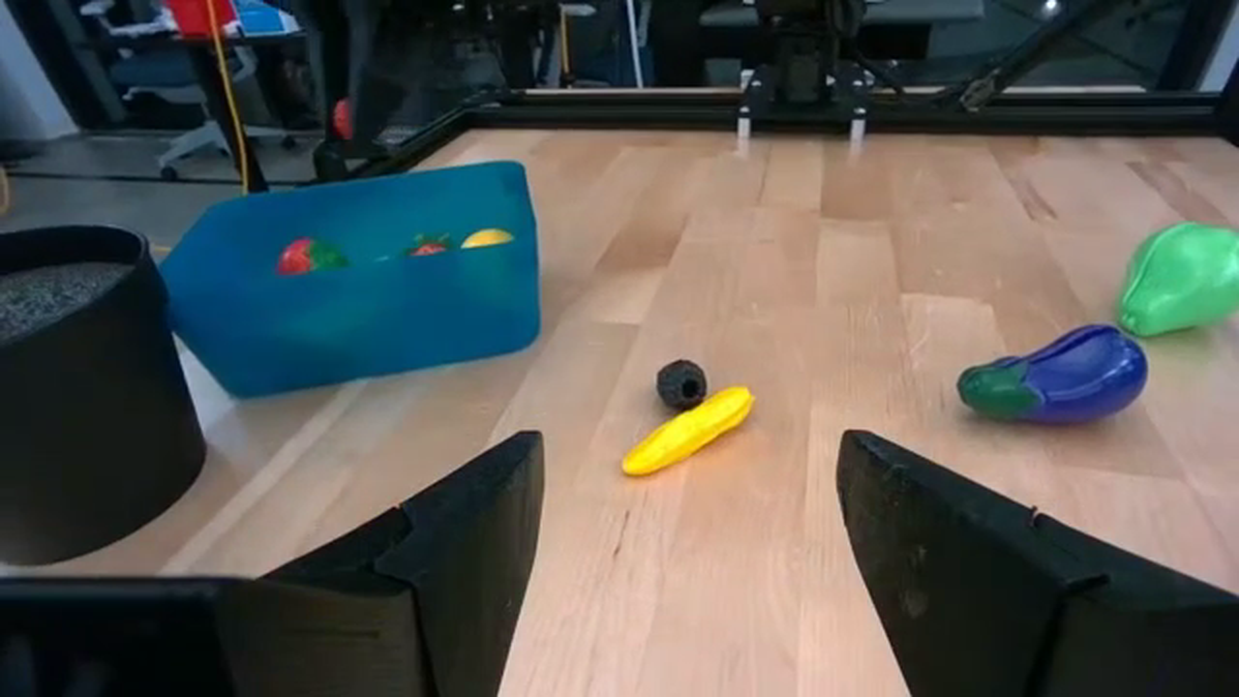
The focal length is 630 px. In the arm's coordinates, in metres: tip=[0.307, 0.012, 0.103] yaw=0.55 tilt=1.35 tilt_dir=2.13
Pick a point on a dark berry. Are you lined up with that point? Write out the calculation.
Dark berry: at (680, 380)
Going straight down, the gripper lands: below the image
Offset right in the image ≈ 0.011 m
Offset up in the image ≈ 0.144 m
Image right, in the arm's axes = (cos(yaw), sin(yaw)) = (cos(0.55), sin(0.55)) = (0.853, 0.523)
Image up, in the arm's axes = (-sin(yaw), cos(yaw)) = (-0.523, 0.853)
Move = offset right * image right + offset up * image up = 0.011 * (0.853, 0.523) + 0.144 * (-0.523, 0.853) = (-0.066, 0.129) m
Goal = tip + move = (0.307, 0.012) + (-0.066, 0.129) = (0.241, 0.141) m
Length of the move = sqrt((-0.066)^2 + 0.129^2) = 0.145 m
Lined up (within 0.02 m)? 0.145 >= 0.02, so no
